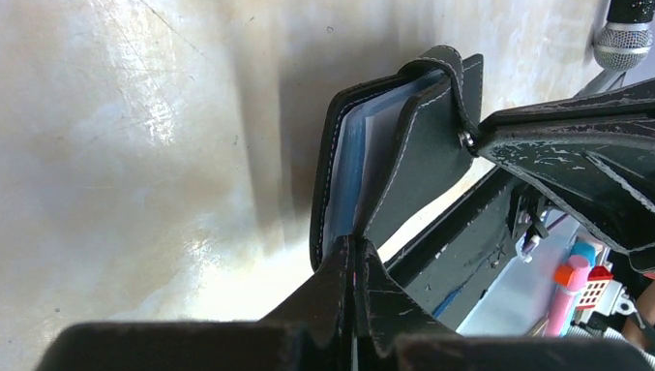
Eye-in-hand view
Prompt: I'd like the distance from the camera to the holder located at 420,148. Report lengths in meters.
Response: 0.147 meters

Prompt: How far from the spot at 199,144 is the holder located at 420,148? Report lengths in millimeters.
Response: 74 millimeters

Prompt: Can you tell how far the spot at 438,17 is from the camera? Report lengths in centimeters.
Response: 19.8 centimeters

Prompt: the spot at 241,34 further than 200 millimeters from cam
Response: nope

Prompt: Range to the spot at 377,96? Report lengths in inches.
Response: 5.5 inches

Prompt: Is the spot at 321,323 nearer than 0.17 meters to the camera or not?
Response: yep

